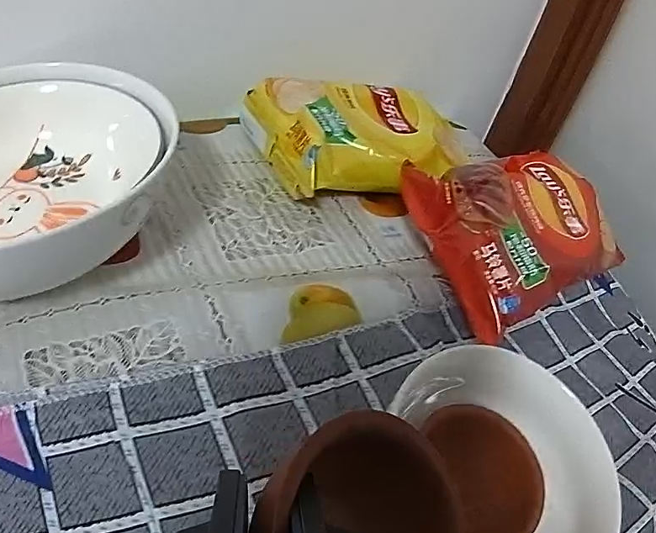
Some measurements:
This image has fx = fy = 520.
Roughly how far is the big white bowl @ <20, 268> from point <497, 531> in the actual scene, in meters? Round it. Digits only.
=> 0.24
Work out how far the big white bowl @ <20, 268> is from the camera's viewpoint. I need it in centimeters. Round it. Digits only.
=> 20
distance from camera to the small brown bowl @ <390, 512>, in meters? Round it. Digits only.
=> 0.13
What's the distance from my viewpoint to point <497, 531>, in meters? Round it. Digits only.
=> 0.19
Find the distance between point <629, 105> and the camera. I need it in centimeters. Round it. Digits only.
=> 49
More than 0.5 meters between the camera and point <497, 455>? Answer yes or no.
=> no
